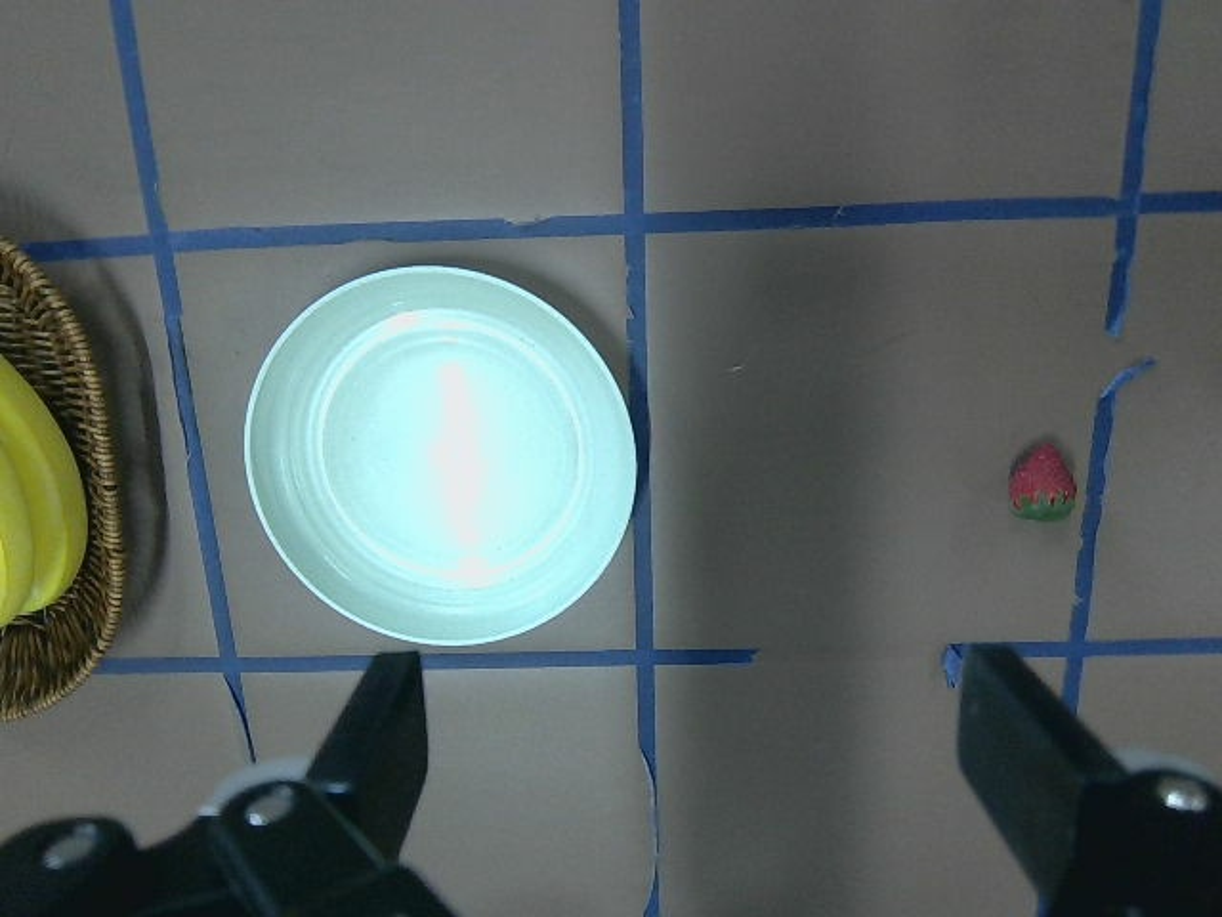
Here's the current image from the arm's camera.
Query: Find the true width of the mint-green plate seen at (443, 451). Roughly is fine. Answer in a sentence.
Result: The real width of the mint-green plate seen at (443, 451) is roughly 8 inches.
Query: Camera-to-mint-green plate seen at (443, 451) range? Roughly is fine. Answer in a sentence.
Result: Relative to the camera, the mint-green plate seen at (443, 451) sits at a depth of 18 inches.
